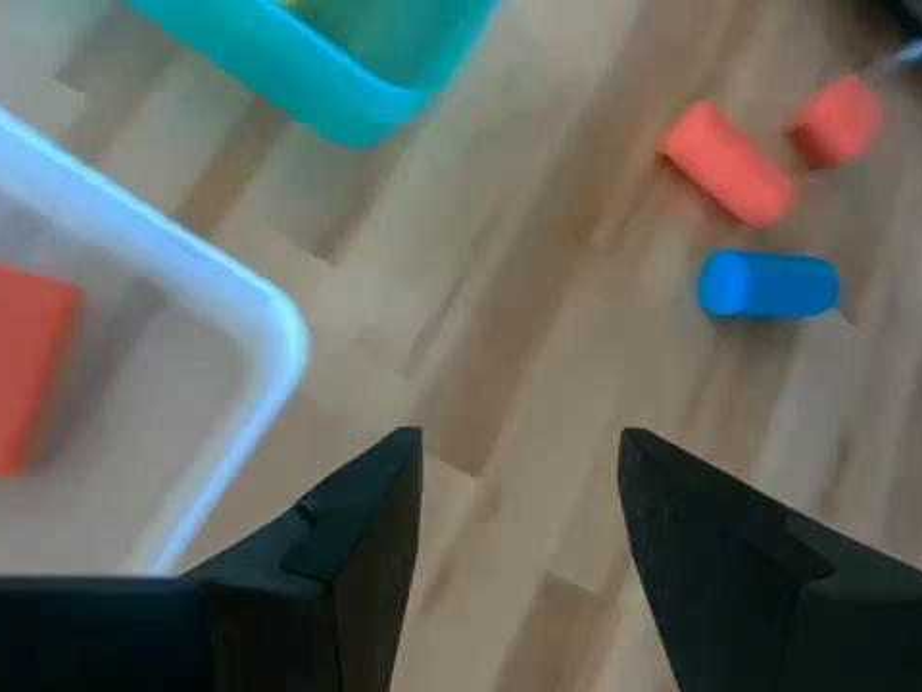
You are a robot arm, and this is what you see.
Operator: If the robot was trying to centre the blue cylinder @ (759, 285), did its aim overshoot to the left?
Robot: Yes
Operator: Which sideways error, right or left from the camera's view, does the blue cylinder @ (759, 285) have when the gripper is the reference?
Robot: Right
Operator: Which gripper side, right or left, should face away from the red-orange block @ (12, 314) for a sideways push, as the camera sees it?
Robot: Right
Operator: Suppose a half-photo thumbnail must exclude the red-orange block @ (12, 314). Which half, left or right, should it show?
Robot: Right
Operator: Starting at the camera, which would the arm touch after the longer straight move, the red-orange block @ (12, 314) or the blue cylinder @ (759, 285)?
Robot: The blue cylinder
